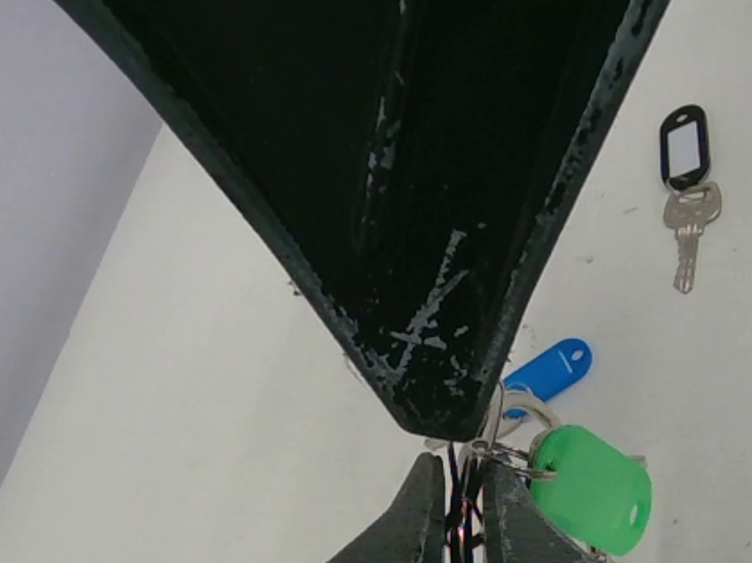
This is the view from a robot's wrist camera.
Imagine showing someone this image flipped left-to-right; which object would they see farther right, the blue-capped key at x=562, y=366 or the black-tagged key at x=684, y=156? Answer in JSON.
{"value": "the blue-capped key"}
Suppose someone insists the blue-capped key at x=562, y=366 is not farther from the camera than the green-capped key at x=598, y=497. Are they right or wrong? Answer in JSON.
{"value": "wrong"}
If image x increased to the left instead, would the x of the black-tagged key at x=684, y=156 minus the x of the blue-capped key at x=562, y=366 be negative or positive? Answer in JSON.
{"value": "negative"}
